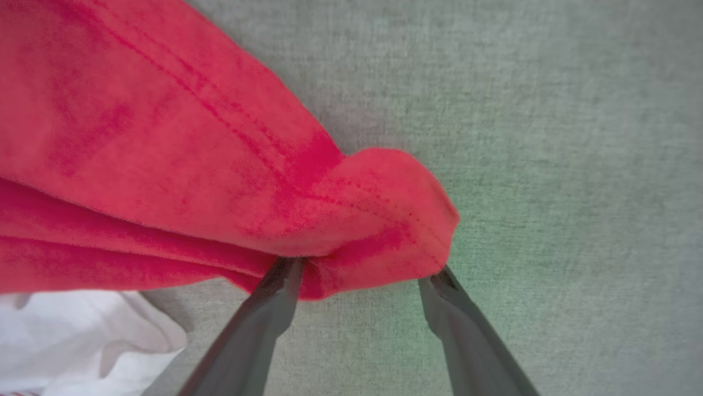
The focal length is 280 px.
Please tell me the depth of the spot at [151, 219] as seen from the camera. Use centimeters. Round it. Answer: 8 cm
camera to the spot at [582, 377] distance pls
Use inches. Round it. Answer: 5 in
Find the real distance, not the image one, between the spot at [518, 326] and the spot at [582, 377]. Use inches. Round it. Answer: 2 in
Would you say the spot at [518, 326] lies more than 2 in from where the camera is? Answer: yes
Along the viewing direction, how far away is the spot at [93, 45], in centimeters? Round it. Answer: 7 cm
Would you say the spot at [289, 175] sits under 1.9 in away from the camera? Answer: no
